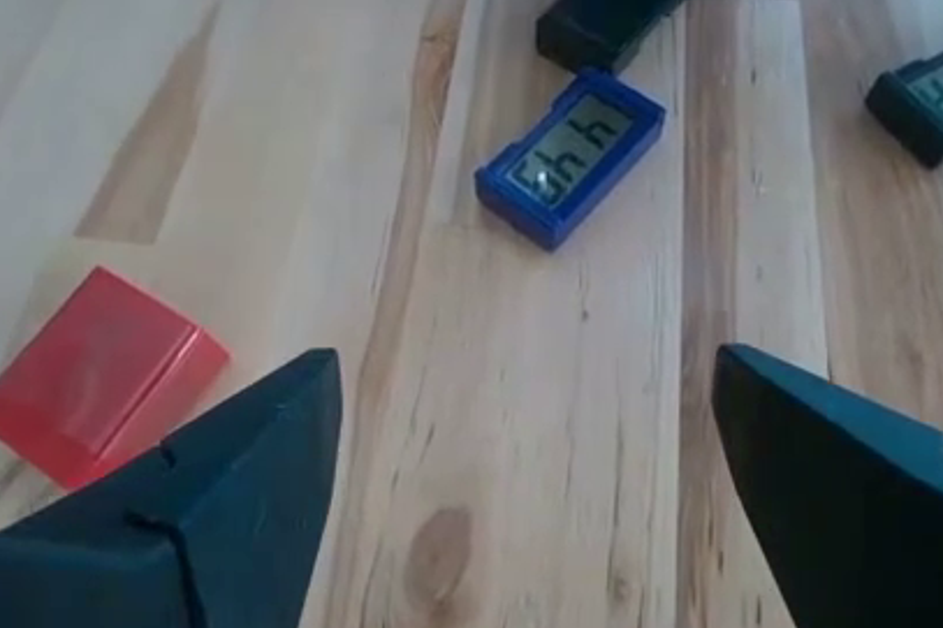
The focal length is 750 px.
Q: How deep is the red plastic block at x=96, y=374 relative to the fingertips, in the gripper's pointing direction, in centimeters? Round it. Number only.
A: 9
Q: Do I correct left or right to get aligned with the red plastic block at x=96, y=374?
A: left
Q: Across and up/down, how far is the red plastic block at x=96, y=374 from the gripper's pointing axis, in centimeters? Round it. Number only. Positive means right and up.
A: -12, -5
